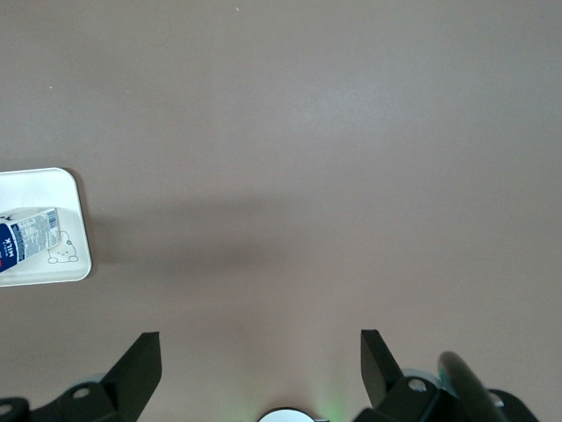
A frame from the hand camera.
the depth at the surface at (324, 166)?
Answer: 622 mm
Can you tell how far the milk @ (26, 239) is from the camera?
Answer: 560 mm
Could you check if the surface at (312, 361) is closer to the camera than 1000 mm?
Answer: yes
